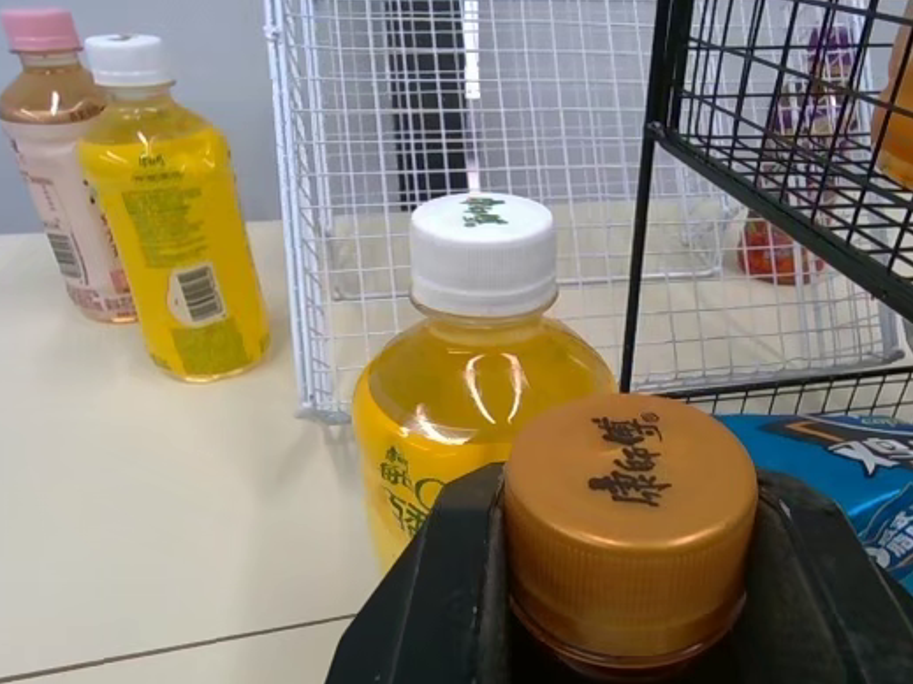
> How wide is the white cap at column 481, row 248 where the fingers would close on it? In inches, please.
1 inch
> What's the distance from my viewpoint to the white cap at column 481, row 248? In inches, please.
5 inches
